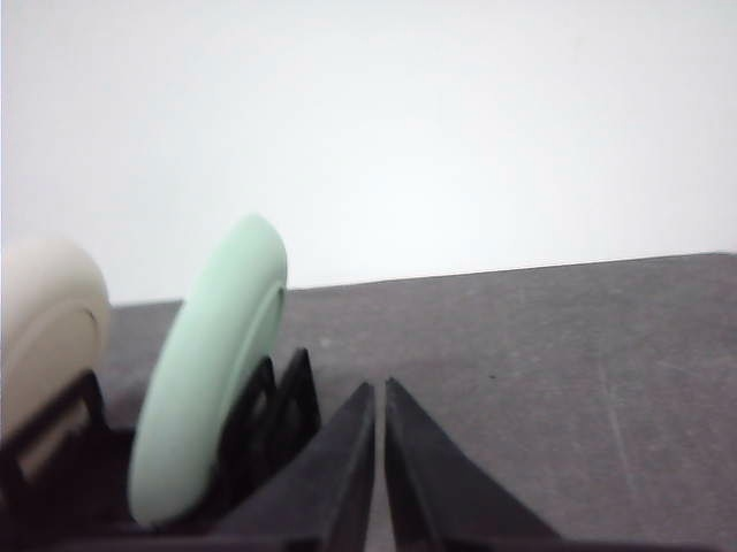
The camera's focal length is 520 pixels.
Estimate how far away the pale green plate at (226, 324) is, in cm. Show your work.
Real span ≈ 17.9 cm
Edge pixels: (138, 521), (271, 227)
Span in the image = √((271 − 138)² + (521 − 227)²) = 323 px
Distance from the camera = focal length × real span / span in the image = 520 × 17.9 / 323 = 28.8 cm
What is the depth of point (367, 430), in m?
0.10
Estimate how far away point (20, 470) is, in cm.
33.2
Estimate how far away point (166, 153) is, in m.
0.70
